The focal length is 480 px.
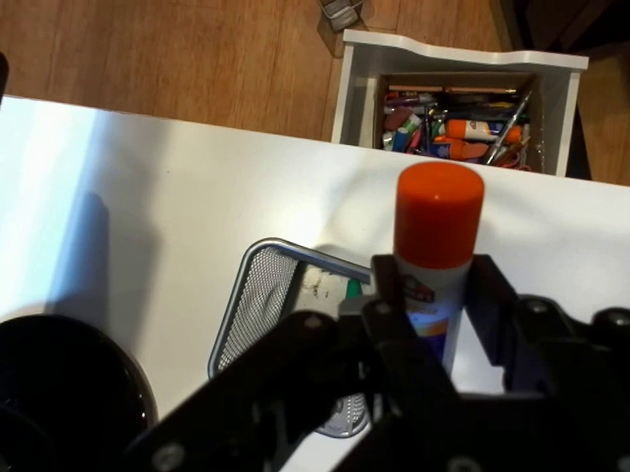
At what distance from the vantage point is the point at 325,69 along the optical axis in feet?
3.907

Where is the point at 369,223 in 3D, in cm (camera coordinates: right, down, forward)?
(4.5, -1.0, 38.8)

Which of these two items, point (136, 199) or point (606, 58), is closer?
point (136, 199)

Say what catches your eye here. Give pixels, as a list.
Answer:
- basket [258,301]

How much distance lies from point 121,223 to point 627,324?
15.62 inches

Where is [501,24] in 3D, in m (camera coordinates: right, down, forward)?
(0.446, -0.506, 1.131)

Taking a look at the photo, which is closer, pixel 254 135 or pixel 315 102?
pixel 254 135

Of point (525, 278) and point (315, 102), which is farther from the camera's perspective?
point (315, 102)

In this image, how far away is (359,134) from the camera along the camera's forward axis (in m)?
0.721

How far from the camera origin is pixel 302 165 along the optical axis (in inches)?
15.80

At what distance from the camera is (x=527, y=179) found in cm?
37.1

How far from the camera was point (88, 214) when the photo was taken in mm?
431

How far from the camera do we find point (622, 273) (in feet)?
1.162

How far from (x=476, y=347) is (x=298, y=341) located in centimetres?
29.1

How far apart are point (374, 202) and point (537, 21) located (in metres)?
0.884

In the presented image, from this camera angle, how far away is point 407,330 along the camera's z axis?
0.394 feet

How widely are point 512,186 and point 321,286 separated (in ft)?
0.562

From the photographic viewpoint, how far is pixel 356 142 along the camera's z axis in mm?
725
